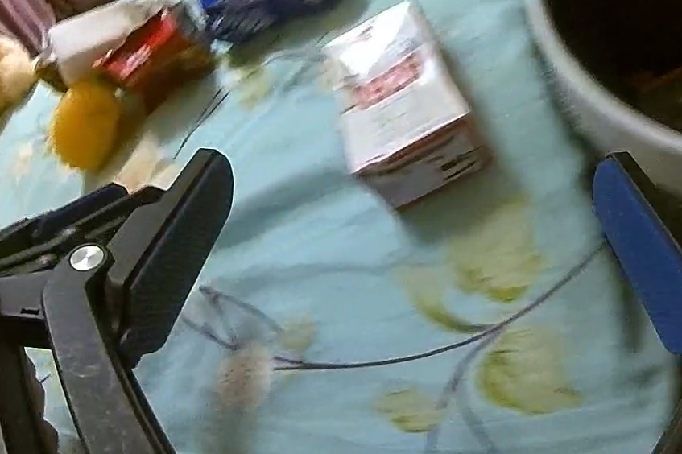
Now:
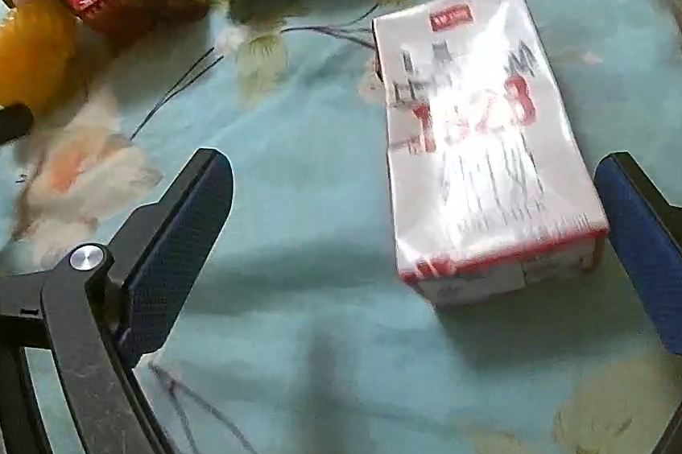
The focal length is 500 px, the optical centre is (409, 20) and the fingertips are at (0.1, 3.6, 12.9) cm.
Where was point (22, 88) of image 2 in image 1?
[85, 147]
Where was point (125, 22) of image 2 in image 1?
[155, 84]
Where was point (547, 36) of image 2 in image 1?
[433, 24]
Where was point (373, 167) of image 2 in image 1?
[331, 127]
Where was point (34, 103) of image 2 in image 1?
[96, 156]
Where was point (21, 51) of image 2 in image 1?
[81, 120]
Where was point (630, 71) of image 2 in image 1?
[484, 34]
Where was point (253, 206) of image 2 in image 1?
[259, 169]
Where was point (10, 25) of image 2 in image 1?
[68, 103]
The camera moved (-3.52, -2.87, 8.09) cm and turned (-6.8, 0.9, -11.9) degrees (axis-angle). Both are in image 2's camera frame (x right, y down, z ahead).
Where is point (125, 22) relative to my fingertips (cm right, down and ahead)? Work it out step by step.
Same point in image 1: (155, 84)
Lens distortion: noticeable, but triangulation still works here
With the camera's turn undone = (155, 84) rotated by (6.8, -0.9, 11.9) degrees = (144, -30)
Parallax in y = -30 - 22 = -52 px
Pixels from centre = -30 - 20 = -50 px
Depth = (focal length × move down - pixels from centre × move ahead) / parallax = (500 × (-2.87) - (-50) × 8.09) / (-52) = (-1435 - (-404.5)) / (-52) = -1030.5 / (-52) = 19.8 cm
Right of the camera ≈ -12.8 cm
Down from the camera ≈ 0.1 cm
Offset = (right, down, depth) - fingertips = (-12.8, 0.1, 19.8) - (0.1, 3.6, 12.9) = (-12.9, -3.5, 6.9) cm
Would the fingertips close on that exact spot? no
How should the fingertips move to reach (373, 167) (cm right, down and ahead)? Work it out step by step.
Same point in image 1: (331, 127)
Lens distortion: small
With the camera's turn undone = (331, 127) rotated by (6.8, -0.9, 11.9) degrees = (310, 48)
Parallax in y = 48 - 167 = -119 px
Pixels from centre = 48 - 20 = 28 px
Depth = (focal length × move down - pixels from centre × move ahead) / parallax = (500 × (-2.87) - 28 × 8.09) / (-119) = (-1435 - 226.52) / (-119) = -1661.52 / (-119) = 14.0 cm
Right of the camera = (x - centre x) × depth / focal length = (373 - 409) × 14.0 / 500 = -1.0 cm
Down from the camera = (y - centre y) × depth / focal length = (167 - 20) × 14.0 / 500 = 4.1 cm
Offset = (right, down, depth) - fingertips = (-1.0, 4.1, 14.0) - (0.1, 3.6, 12.9) = (-1.1, 0.5, 1.1) cm
Would the fingertips close on that exact spot? maybe
